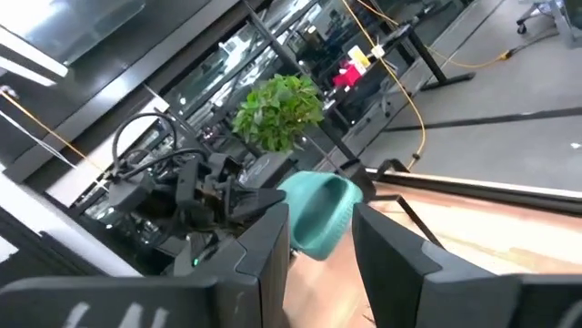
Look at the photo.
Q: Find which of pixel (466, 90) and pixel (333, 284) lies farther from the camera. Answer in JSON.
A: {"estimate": "pixel (466, 90)"}
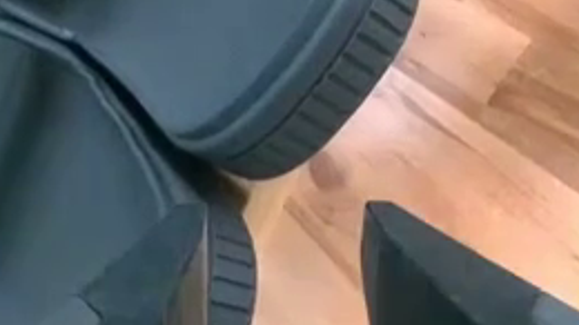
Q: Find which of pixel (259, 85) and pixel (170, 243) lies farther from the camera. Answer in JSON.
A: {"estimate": "pixel (259, 85)"}
